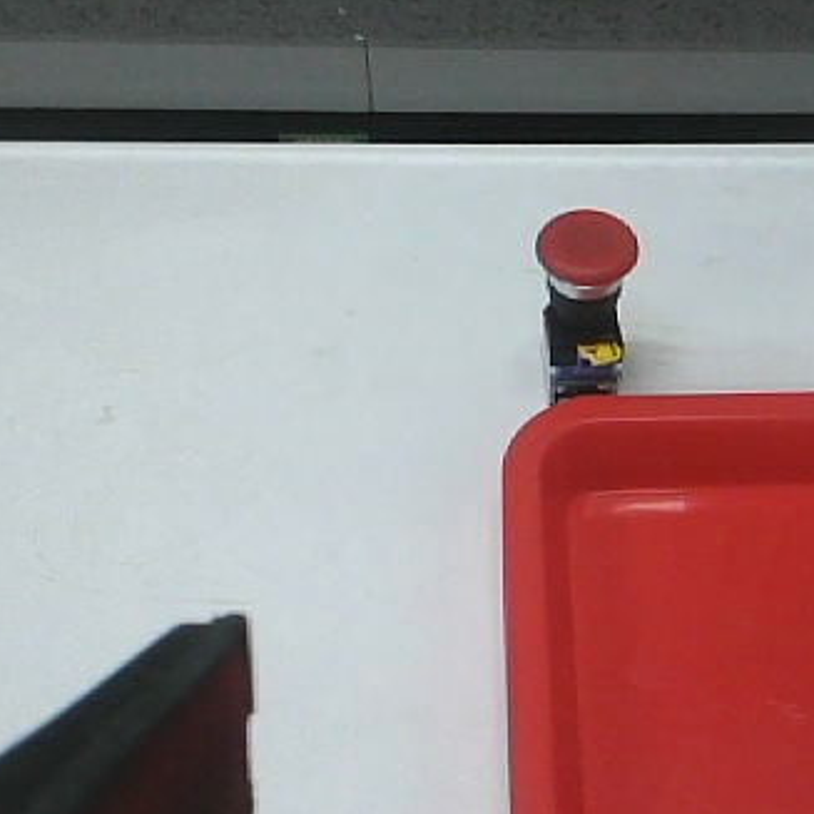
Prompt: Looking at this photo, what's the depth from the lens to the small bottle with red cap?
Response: 45.3 centimeters

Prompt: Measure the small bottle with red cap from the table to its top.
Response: 7.4 centimeters

